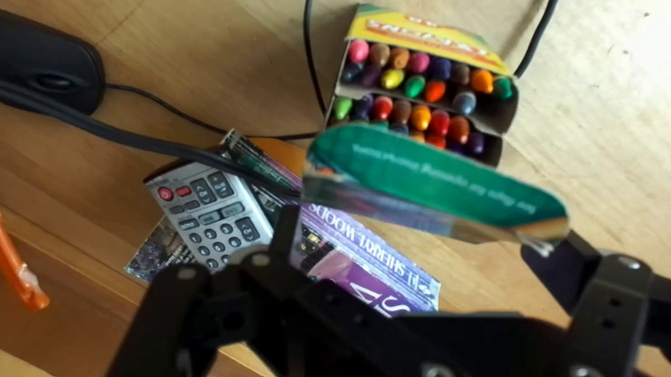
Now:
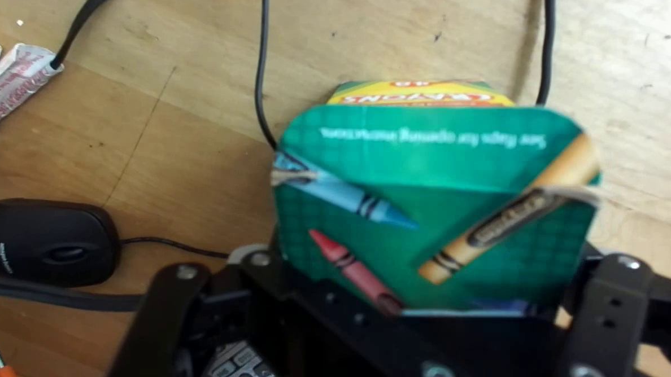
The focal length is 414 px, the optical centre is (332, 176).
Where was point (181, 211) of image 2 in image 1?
[175, 74]
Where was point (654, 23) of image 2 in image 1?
[621, 38]
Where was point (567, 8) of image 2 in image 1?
[566, 1]
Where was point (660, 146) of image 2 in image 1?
[584, 135]
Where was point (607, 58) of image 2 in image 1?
[577, 54]
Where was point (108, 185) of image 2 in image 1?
[107, 26]
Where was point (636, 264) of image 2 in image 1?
on the gripper
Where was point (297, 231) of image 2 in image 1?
moved
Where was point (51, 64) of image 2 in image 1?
out of view
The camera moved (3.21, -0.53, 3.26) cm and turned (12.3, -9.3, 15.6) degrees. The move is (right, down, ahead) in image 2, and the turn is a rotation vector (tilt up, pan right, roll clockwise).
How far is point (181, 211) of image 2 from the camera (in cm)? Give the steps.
Match in image 1: (175, 74)
Lens distortion: small
With the camera's turn undone = (175, 74) rotated by (-12.3, 9.3, -15.6) degrees = (241, 200)
Parallax in x = 241 - 181 = 60 px
Pixels from centre = 241 - 332 = -91 px
Depth = (focal length * move right - pixels from centre * move ahead) / parallax = (414 * 3.21 - (-91) * 3.26) / 60 = (1328.94 - (-296.66)) / 60 = 1625.6 / 60 = 27.1 cm
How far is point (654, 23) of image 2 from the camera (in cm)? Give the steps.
Match in image 1: (621, 38)
Lens distortion: small
With the camera's turn undone = (621, 38) rotated by (-12.3, 9.3, -15.6) degrees = (666, 35)
Parallax in x = 666 - 654 = 12 px
Pixels from centre = 666 - 332 = 334 px
Depth = (focal length * move right - pixels from centre * move ahead) / parallax = (414 * 3.21 - 334 * 3.26) / 12 = (1328.94 - 1088.84) / 12 = 240.1 / 12 = 20.0 cm
